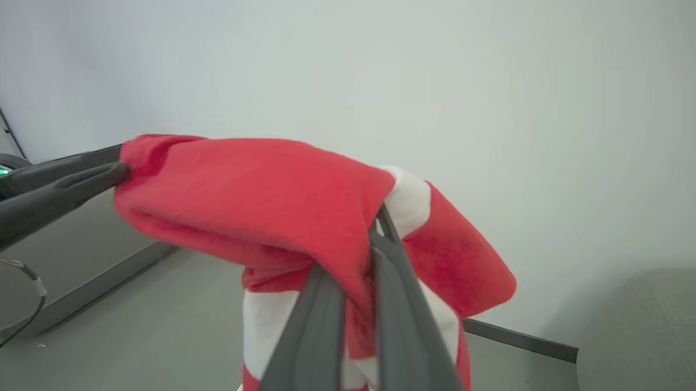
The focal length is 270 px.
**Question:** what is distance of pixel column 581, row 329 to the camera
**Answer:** Around 49.5 centimeters

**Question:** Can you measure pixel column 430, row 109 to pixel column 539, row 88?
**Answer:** Around 16.1 centimeters

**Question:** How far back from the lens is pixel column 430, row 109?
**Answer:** Around 47.5 centimeters

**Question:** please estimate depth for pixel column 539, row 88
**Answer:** Around 38.2 centimeters

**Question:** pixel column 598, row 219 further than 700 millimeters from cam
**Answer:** No

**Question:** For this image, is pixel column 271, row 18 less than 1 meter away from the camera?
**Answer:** Yes

